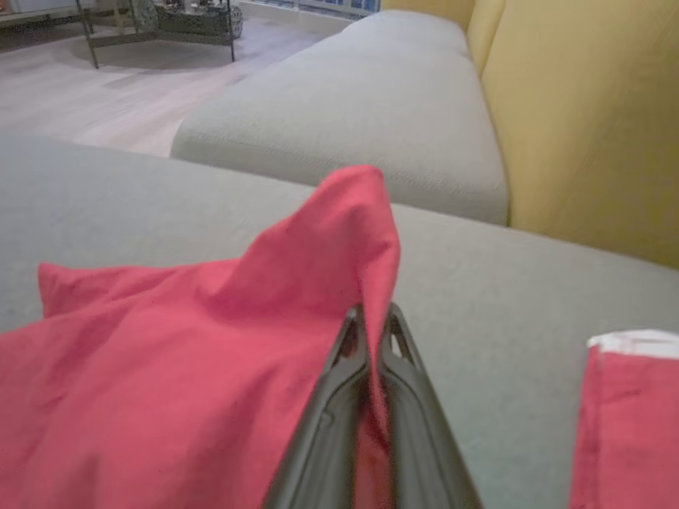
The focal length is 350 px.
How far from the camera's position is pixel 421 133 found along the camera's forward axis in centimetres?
58.5

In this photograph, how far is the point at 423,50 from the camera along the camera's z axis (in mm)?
1113

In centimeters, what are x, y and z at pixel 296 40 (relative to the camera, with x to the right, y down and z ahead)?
(-31.0, -157.5, 258.5)

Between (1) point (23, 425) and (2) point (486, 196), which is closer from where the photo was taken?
(1) point (23, 425)

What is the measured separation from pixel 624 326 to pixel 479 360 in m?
0.14

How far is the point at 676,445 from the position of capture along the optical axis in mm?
146

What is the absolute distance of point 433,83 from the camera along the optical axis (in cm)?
83.2

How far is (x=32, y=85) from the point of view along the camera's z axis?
59.55 inches

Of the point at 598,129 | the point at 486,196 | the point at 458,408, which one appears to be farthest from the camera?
the point at 486,196

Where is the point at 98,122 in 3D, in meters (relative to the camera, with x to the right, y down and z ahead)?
(-0.858, -0.472, 1.299)

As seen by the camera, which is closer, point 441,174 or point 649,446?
point 649,446

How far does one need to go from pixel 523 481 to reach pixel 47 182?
44.2 cm

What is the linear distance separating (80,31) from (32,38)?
0.28 metres

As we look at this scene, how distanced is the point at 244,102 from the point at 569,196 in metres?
0.53

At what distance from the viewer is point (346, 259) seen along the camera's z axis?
12.4 centimetres

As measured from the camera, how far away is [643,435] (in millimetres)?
155

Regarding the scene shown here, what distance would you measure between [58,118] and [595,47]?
5.297ft

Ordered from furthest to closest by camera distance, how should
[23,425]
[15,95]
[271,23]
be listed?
[271,23] → [15,95] → [23,425]

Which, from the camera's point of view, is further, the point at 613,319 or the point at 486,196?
the point at 486,196

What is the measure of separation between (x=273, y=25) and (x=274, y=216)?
3.22 metres

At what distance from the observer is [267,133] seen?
21.90 inches

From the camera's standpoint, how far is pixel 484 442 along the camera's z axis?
0.18 metres

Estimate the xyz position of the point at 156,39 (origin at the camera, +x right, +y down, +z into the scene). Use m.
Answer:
(-1.028, -1.216, 2.020)
